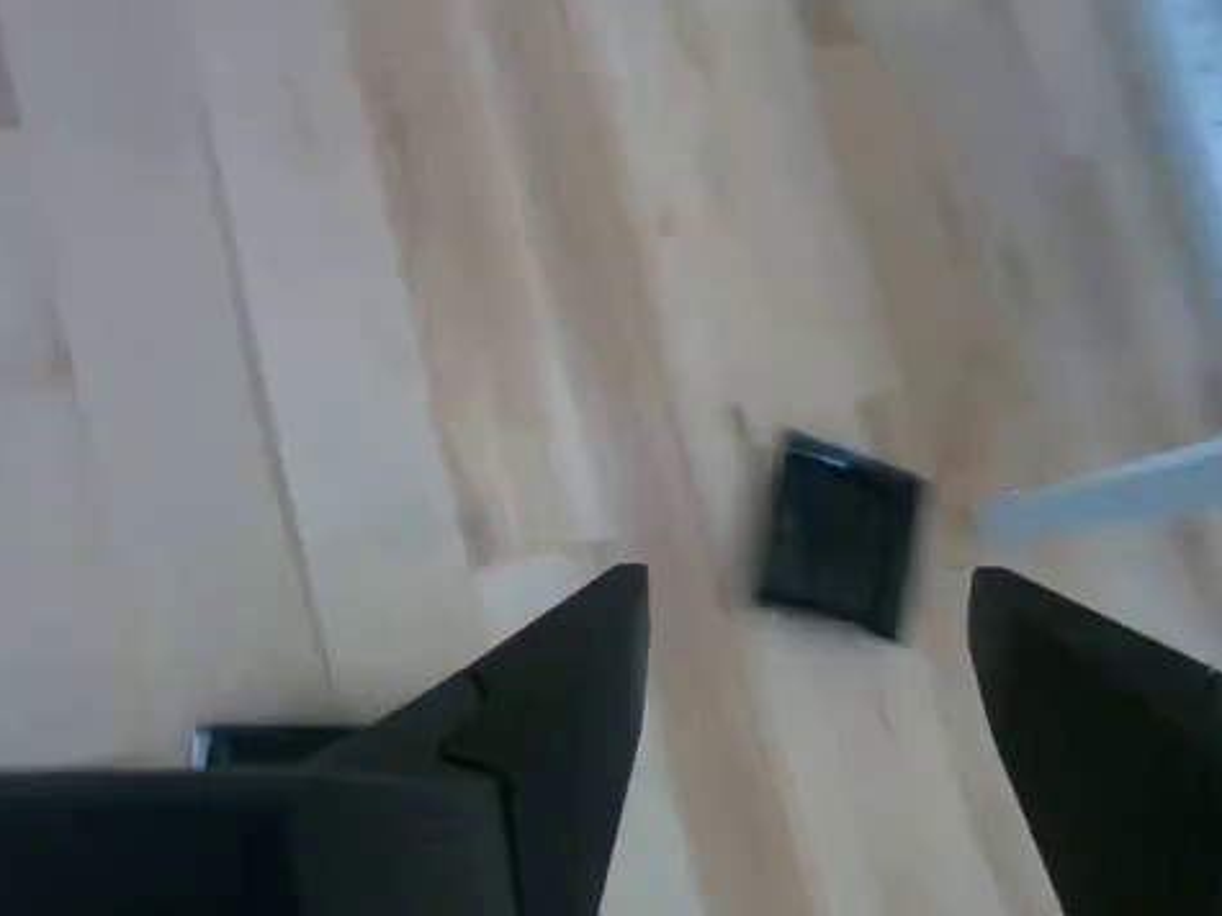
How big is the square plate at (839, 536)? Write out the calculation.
True span ≈ 6.1 cm
Edge pixels: (825, 619), (854, 454)
Apparent span = √((854 - 825)² + (619 - 454)²) = 168 px
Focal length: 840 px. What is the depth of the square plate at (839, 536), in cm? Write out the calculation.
Distance from the camera = focal length · true span / apparent span = 840 · 6.1 / 168 = 30.5 cm
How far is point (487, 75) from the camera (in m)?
0.288
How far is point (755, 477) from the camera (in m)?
0.302
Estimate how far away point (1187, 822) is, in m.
0.064
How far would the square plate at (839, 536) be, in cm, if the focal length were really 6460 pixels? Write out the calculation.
Distance from the camera = focal length · true span / apparent span = 6460 · 6.1 / 168 = 234.6 cm
